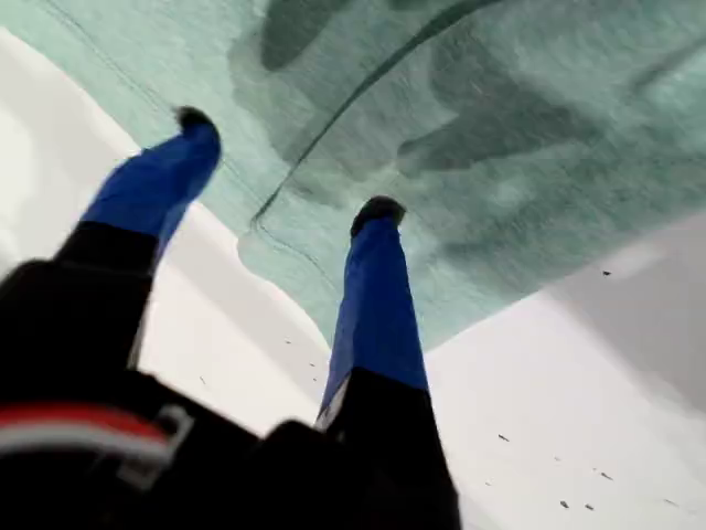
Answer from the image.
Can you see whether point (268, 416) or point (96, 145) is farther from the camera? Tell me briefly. point (268, 416)
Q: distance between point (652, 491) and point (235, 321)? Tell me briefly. My estimate is 20 centimeters.
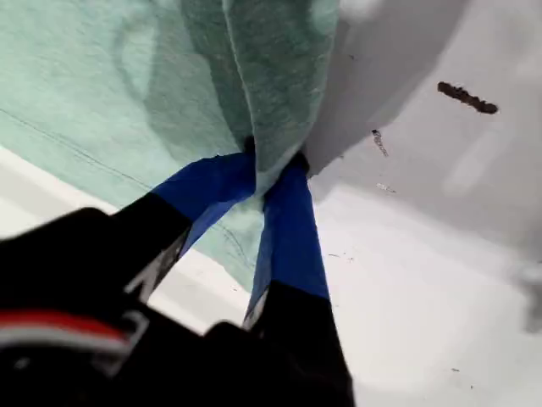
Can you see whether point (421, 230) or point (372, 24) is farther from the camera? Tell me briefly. point (421, 230)
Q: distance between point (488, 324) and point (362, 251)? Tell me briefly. My estimate is 6 centimeters.
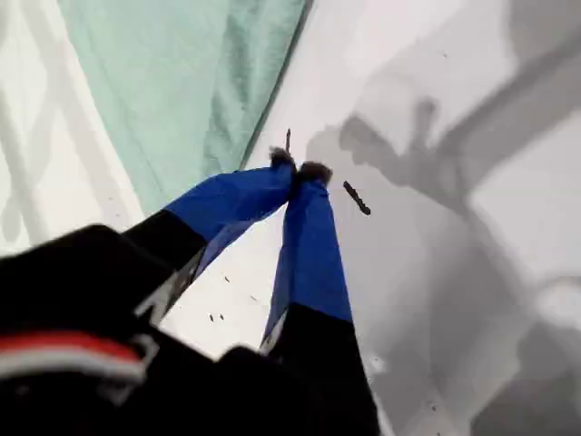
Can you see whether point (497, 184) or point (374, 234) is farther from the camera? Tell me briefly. point (374, 234)
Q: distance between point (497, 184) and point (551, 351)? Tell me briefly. My estimate is 5 centimeters.
